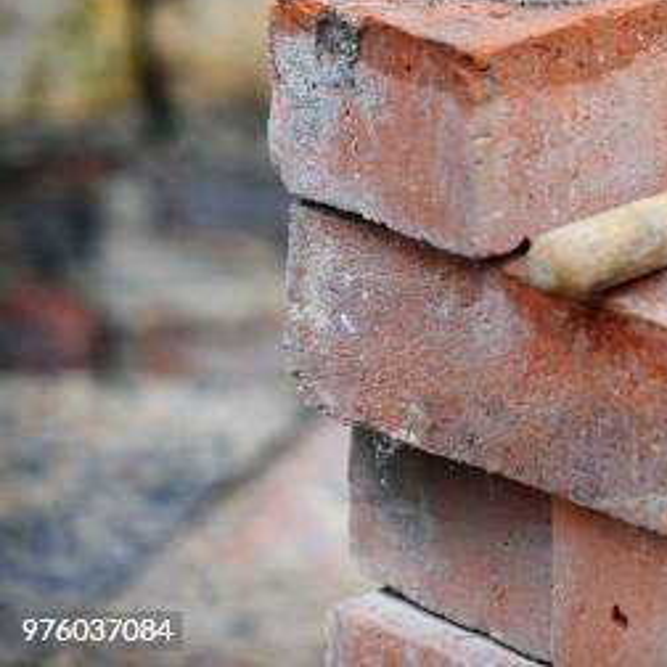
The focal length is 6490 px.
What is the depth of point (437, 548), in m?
2.359
